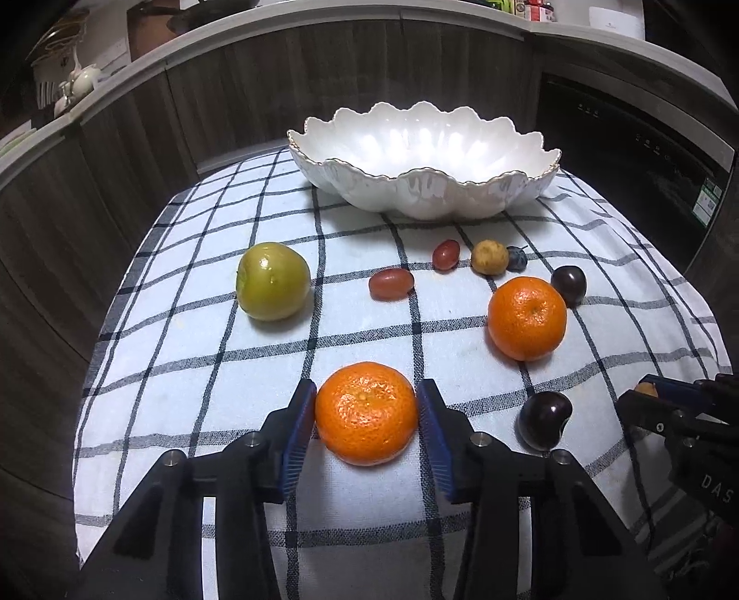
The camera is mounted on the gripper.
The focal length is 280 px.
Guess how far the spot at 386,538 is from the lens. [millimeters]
It's roughly 93 millimeters from the lens.
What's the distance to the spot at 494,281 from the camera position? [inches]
7.4 inches, roughly.
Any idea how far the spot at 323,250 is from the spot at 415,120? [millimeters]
My estimate is 275 millimeters.
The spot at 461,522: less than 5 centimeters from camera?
nope
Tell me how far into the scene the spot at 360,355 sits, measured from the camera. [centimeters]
I'd say 15.7 centimeters.
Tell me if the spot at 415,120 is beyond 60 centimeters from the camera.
nope
